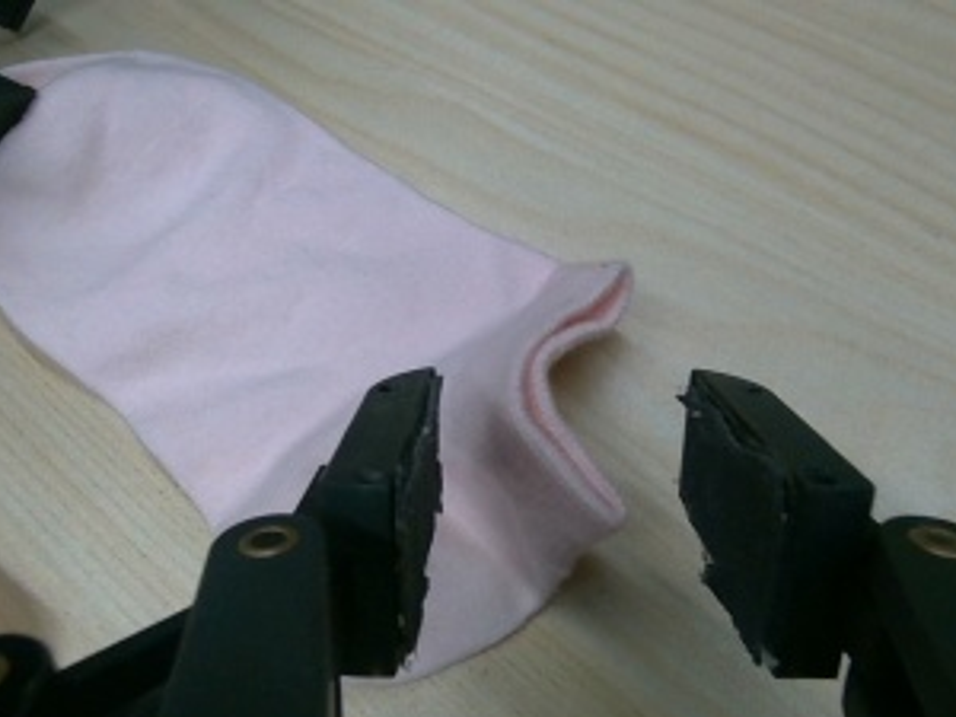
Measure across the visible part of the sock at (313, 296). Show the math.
Actual size ≈ 7.9 cm
Opposite edges: (182, 481), (394, 183)
Apparent size = √((394 - 182)² + (481 - 183)²) = 366 px
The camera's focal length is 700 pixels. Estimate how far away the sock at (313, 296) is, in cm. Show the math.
Depth = focal length × actual size / apparent size = 700 × 7.9 / 366 = 15.1 cm
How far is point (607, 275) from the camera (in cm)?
13.0
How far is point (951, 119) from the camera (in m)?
0.154
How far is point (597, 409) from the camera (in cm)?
13.8
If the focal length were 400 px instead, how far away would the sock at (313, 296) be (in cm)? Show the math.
Depth = focal length × actual size / apparent size = 400 × 7.9 / 366 = 8.6 cm
